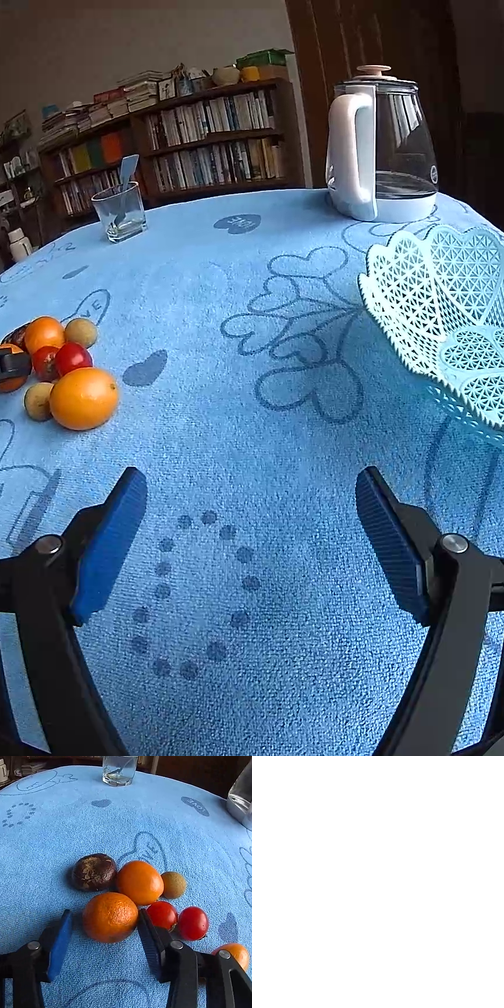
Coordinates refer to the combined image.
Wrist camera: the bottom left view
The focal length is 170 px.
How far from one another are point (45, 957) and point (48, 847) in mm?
132

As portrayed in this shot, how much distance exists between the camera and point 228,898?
0.174 metres

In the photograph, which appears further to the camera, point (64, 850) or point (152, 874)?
point (64, 850)

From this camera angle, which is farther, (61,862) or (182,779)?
(182,779)

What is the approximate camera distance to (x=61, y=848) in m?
0.169

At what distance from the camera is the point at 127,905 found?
11.1 centimetres

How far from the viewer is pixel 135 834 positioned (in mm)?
205

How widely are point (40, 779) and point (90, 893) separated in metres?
0.306

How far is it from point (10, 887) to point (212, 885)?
218mm

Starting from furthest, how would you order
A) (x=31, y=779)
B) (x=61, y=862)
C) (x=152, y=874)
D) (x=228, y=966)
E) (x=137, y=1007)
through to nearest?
(x=31, y=779) → (x=61, y=862) → (x=152, y=874) → (x=137, y=1007) → (x=228, y=966)

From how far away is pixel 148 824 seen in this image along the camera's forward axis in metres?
0.224

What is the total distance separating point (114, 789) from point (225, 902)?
27.4cm

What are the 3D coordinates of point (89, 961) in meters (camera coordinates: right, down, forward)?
(-0.026, 0.059, 0.111)

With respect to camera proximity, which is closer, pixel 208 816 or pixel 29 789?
pixel 29 789

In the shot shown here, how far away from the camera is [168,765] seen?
140.4 cm

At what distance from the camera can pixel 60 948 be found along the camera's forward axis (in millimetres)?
83

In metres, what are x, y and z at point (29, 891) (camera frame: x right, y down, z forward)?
(-0.086, 0.010, 0.131)

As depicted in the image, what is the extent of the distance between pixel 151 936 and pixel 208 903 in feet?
0.349

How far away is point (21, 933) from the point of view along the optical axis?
0.109m

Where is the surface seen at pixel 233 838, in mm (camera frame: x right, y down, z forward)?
(207, -77, 262)

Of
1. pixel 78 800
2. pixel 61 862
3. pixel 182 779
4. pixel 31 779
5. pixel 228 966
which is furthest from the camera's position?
pixel 182 779

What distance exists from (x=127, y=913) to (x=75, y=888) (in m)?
0.061

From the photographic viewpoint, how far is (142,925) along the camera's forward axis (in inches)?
4.24
